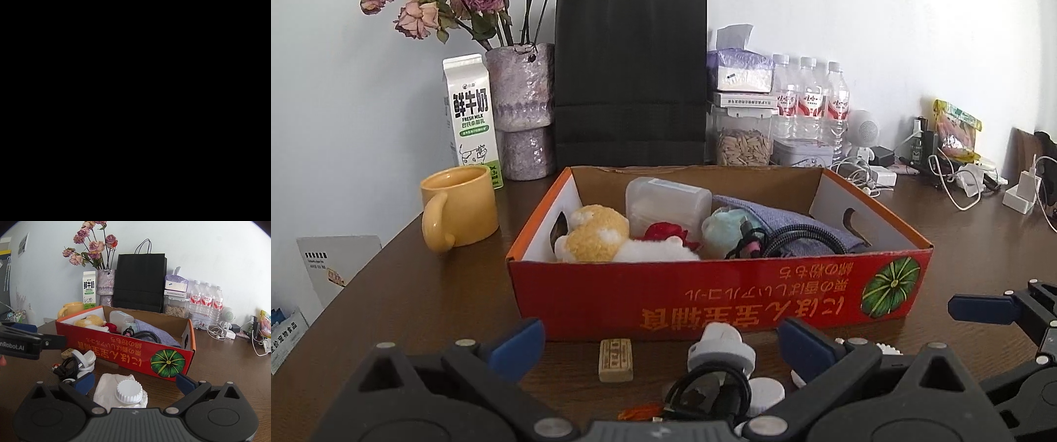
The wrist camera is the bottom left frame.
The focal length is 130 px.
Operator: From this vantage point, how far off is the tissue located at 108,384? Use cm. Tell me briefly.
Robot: 19.4 cm, roughly.
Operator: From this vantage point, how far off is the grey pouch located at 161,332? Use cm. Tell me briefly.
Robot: 31.6 cm, roughly.
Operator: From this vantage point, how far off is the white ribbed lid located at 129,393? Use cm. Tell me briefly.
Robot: 16.1 cm, roughly.
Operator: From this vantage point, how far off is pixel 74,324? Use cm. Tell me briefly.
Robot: 33.7 cm, roughly.
